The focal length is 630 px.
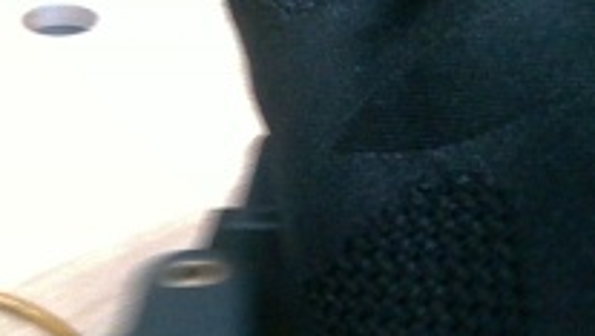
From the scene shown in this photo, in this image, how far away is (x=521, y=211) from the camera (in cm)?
6.3

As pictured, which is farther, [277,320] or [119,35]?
[119,35]

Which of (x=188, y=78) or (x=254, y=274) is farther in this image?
(x=188, y=78)

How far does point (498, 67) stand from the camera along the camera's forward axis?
0.064 meters

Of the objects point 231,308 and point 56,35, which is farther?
point 56,35

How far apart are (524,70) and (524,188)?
0.48 inches

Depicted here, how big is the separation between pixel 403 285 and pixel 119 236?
230 millimetres

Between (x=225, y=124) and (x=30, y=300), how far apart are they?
0.146 m

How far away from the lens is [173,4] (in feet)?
1.527

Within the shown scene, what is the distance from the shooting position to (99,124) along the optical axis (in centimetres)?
34.2

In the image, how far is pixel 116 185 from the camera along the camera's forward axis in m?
0.306

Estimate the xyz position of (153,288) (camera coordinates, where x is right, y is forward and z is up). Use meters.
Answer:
(-0.017, 0.076, -0.014)

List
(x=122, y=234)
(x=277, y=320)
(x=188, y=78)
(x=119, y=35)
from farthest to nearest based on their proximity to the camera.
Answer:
(x=119, y=35) → (x=188, y=78) → (x=122, y=234) → (x=277, y=320)

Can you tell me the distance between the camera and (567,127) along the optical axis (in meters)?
0.061

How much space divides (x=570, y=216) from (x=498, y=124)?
1.2 centimetres

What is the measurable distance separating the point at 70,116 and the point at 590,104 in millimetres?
323

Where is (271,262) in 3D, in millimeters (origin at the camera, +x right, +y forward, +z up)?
(-3, 86, -13)

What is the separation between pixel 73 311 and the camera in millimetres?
247

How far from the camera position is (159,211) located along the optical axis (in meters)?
0.295

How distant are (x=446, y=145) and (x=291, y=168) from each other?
20 millimetres

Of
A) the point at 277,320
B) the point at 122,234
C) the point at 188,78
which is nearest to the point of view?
the point at 277,320

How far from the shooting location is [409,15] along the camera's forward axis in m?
0.069

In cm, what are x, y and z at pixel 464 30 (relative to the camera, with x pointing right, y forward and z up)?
(1.8, 6.5, 1.5)
